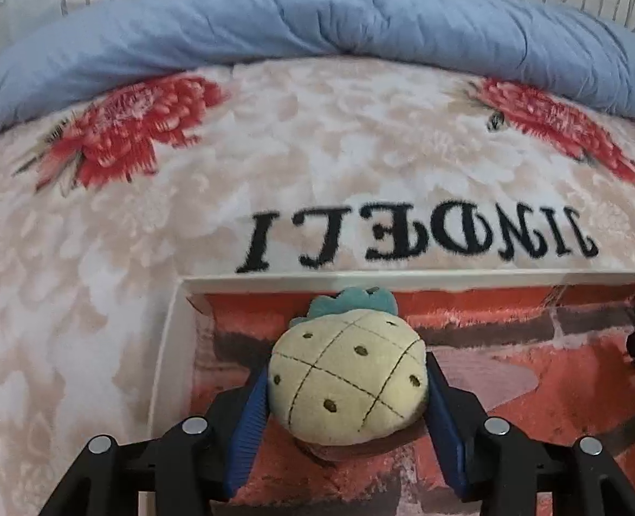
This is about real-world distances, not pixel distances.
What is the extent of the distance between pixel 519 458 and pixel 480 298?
0.116 metres

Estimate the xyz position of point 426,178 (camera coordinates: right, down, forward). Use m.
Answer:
(0.083, -0.062, 0.244)

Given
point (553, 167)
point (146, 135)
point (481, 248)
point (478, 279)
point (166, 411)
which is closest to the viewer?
point (166, 411)

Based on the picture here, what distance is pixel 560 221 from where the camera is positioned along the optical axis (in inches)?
8.82

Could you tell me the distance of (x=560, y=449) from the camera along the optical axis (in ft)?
0.192

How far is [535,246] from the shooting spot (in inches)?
8.12

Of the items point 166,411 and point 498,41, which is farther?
point 498,41

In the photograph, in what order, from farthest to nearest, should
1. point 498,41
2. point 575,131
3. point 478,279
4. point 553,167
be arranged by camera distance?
point 498,41 → point 575,131 → point 553,167 → point 478,279

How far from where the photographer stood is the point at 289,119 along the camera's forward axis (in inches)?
11.99

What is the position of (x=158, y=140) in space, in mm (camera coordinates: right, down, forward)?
(-160, -118, 295)

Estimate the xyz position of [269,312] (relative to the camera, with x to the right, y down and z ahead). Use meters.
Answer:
(-0.024, 0.026, 0.159)

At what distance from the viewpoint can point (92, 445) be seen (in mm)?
61

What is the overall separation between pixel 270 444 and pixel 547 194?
0.287 m

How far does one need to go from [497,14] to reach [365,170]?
0.458 m

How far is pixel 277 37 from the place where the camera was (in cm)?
40.2

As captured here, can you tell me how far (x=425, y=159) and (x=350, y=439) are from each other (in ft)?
0.765

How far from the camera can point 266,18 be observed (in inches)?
14.96

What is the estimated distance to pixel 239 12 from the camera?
14.61 inches

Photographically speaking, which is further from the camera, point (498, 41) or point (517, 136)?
point (498, 41)

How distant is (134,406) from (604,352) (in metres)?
0.276

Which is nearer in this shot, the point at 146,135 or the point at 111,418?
the point at 111,418

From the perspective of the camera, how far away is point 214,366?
0.148m

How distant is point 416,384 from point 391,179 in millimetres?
179
